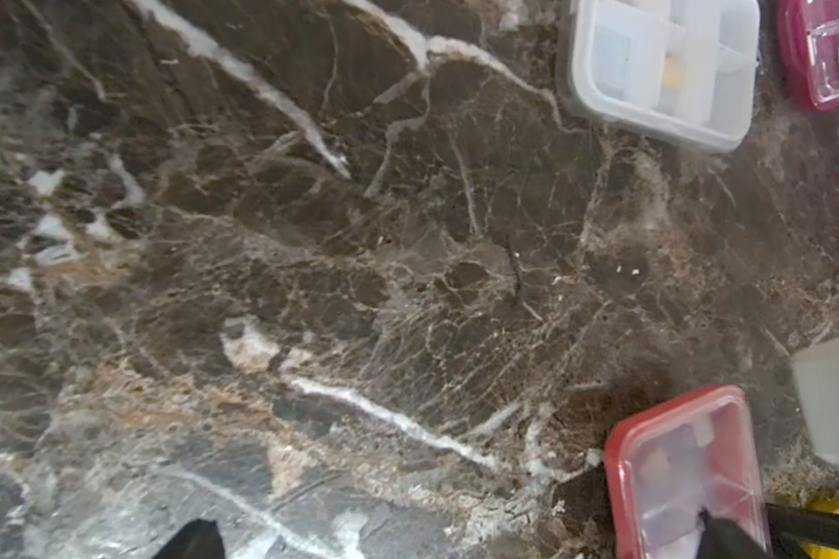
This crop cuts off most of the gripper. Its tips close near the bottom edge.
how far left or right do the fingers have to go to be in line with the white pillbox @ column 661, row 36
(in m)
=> My estimate is 0.08 metres right.
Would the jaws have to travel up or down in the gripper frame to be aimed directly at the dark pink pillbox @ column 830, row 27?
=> Shift up.
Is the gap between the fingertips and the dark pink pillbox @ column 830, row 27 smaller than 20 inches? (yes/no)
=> Yes
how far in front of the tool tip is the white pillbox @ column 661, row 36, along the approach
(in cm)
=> 16 centimetres more.
